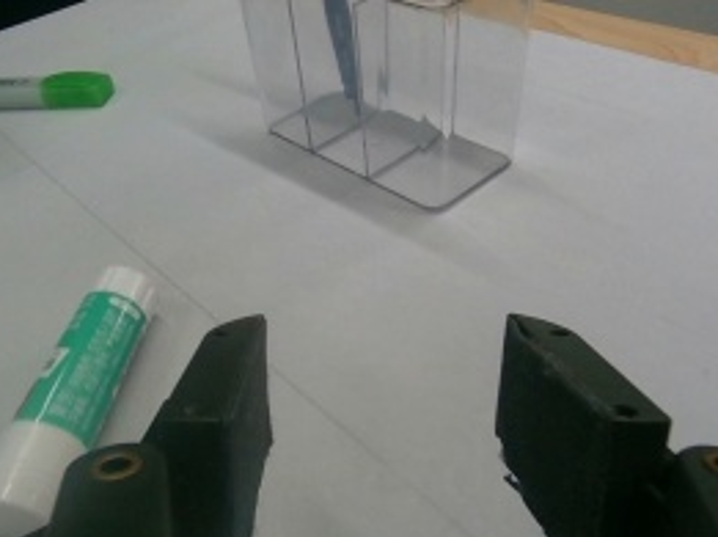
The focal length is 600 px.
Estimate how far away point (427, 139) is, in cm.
24.2
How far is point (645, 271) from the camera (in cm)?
22.6
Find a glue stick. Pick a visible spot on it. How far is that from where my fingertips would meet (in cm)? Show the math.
Where the fingertips would meet: pixel (379, 364), depth ≈ 11.2 cm
Glue stick: pixel (64, 411), depth ≈ 17.9 cm
Ahead = object depth - fingertip depth = 17.9 - 11.2 = 6.7 cm
Right of the fingertips ≈ -8.9 cm
Down from the fingertips ≈ 1.8 cm
Total distance = sqrt(ahead^2 + right^2 + down^2) = sqrt(6.7^2 + (-8.9)^2 + 1.8^2) = 11.3 cm
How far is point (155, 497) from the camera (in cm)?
6.3
